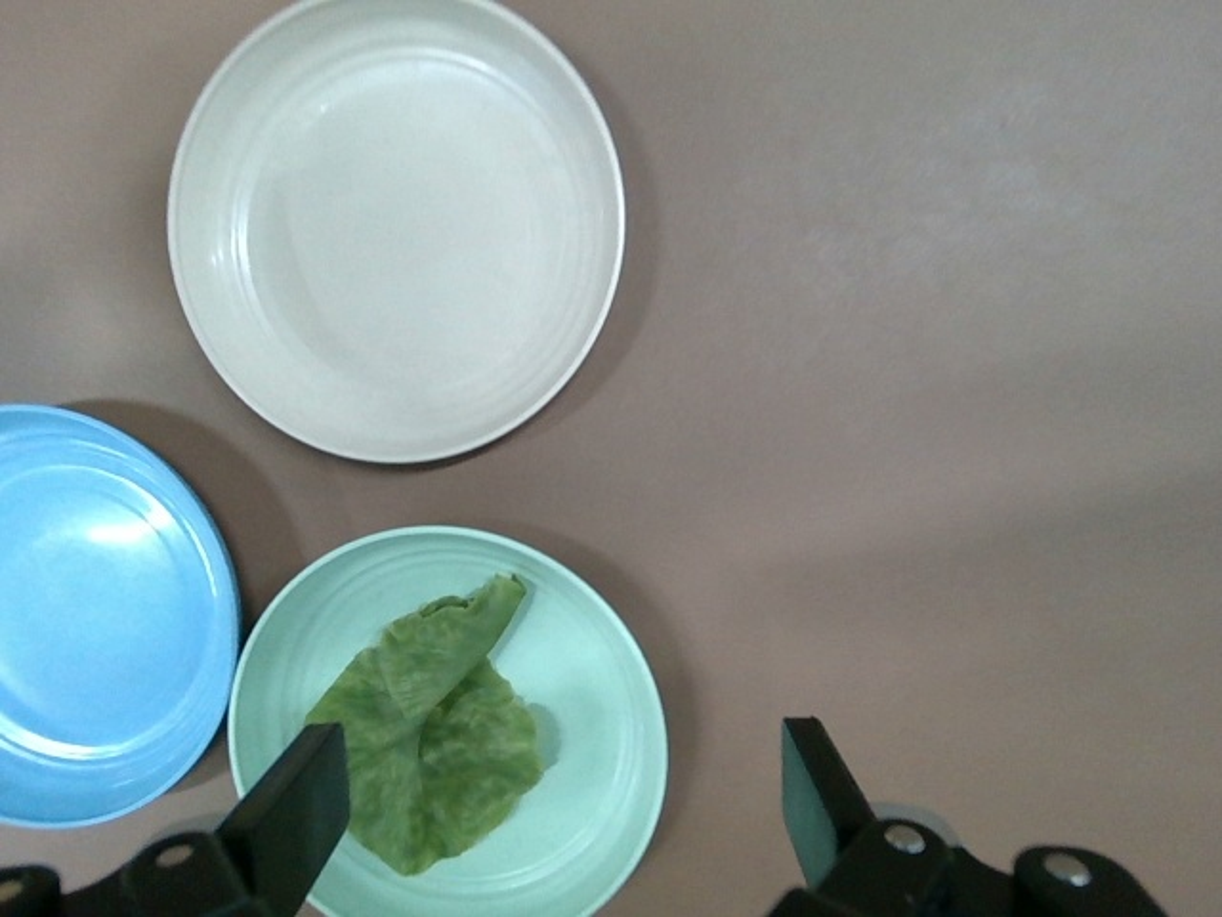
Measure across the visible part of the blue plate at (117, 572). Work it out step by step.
Physical size ≈ 17.5 cm
Opposite edges: (120, 432), (120, 814)
Apparent size = 814 − 432 = 382 px
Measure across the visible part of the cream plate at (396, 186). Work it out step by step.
Physical size ≈ 19.5 cm
Opposite edges: (168, 231), (623, 231)
Apparent size = 623 − 168 = 455 px
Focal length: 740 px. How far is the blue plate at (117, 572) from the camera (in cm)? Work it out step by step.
Distance = focal length × physical size / apparent size = 740 × 17.5 / 382 = 33.9 cm
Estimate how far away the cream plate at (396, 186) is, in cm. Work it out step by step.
Distance = focal length × physical size / apparent size = 740 × 19.5 / 455 = 31.7 cm
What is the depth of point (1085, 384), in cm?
30.7
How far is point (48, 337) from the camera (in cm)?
35.2
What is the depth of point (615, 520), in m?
0.33
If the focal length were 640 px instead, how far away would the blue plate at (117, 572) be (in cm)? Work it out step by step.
Distance = focal length × physical size / apparent size = 640 × 17.5 / 382 = 29.3 cm
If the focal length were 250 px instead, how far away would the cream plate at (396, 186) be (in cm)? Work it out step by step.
Distance = focal length × physical size / apparent size = 250 × 19.5 / 455 = 10.7 cm
